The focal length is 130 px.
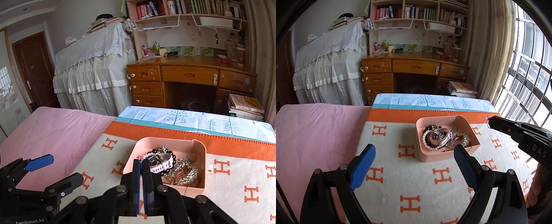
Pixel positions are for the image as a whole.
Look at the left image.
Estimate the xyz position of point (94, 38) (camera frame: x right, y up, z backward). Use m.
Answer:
(-0.535, 0.916, -1.336)

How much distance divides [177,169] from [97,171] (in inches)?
8.64

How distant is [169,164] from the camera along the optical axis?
0.257m

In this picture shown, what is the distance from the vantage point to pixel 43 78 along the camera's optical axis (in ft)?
8.072

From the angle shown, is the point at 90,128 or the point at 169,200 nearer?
the point at 169,200

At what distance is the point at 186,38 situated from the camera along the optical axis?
1235 mm

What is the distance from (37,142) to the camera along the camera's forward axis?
74.2cm

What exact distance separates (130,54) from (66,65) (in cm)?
103.3

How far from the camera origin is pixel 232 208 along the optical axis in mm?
154

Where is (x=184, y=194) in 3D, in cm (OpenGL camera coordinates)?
(9.6, -16.5, -21.1)

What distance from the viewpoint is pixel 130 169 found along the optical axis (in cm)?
27.4

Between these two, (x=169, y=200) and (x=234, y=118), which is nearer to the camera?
(x=169, y=200)

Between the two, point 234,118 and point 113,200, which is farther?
point 234,118

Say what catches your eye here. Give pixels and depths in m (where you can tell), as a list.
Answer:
- pale pink watch [161, 165]: 0.253 m
- pink box [200, 150]: 0.281 m
- pink stone [139, 157]

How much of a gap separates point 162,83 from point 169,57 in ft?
1.211

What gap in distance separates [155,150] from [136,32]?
133.8cm

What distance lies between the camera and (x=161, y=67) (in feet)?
3.481

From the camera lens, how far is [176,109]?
53.57 inches
